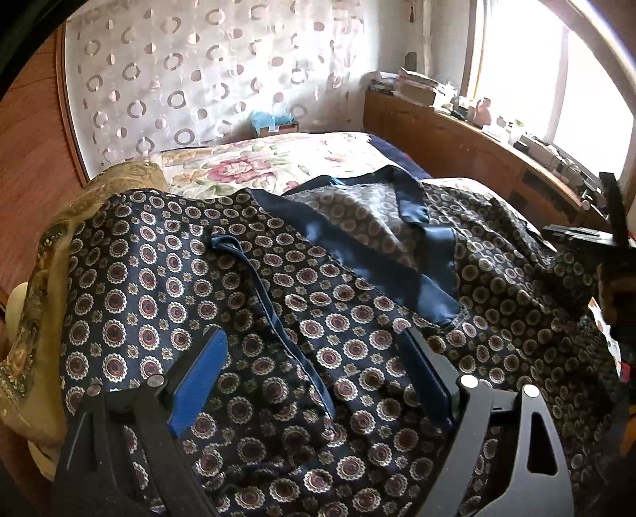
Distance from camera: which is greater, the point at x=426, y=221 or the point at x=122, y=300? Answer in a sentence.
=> Of the point at x=426, y=221 and the point at x=122, y=300, the more remote from the camera is the point at x=426, y=221.
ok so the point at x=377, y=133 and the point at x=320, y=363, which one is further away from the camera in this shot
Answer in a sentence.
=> Between the point at x=377, y=133 and the point at x=320, y=363, the greater distance from the camera belongs to the point at x=377, y=133.
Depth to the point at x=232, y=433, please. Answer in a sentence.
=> From where the picture was taken, the point at x=232, y=433 is about 101 mm away.
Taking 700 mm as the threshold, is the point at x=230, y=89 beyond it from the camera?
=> Yes
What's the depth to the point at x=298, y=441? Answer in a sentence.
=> The point at x=298, y=441 lies at roughly 101 mm from the camera.
